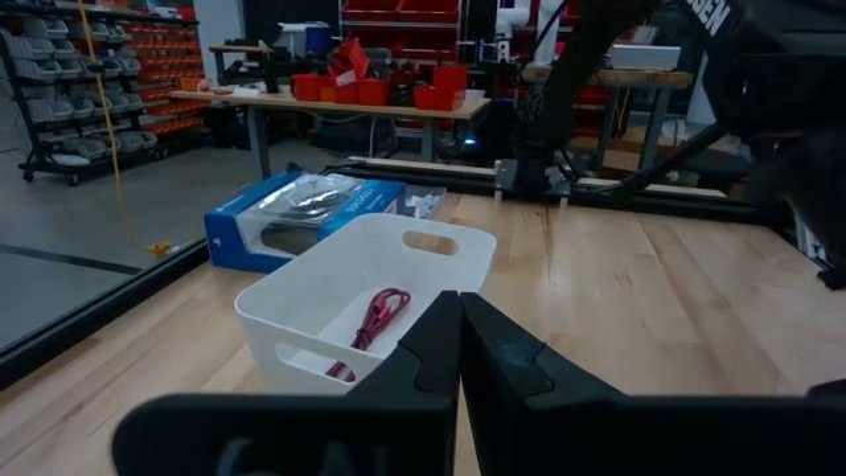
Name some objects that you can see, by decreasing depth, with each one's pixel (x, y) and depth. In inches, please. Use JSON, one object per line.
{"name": "red storage bin", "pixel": [424, 45], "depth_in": 170.9}
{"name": "gray storage bin", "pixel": [99, 32], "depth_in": 146.2}
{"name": "black shelving rack", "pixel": [38, 158], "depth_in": 139.8}
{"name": "gray storage bin", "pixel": [70, 69], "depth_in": 139.2}
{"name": "gray storage bin", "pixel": [62, 49], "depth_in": 136.1}
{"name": "gray storage bin", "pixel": [48, 70], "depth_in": 133.5}
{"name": "gray storage bin", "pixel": [33, 27], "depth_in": 131.4}
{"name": "yellow cable", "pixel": [159, 249], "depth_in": 98.4}
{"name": "red storage bin", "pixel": [304, 86], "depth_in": 97.4}
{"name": "red storage bin", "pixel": [346, 94], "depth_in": 92.3}
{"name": "red storage bin", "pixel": [370, 91], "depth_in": 90.2}
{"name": "red storage bin", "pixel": [444, 76], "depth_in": 87.9}
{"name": "red storage bin", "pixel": [426, 97], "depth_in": 87.4}
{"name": "blue product box", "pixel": [270, 222], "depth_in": 18.5}
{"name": "wooden workbench", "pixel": [647, 304], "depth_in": 17.5}
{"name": "red cable bundle", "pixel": [380, 314], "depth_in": 15.4}
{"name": "white plastic bin", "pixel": [300, 320], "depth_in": 13.6}

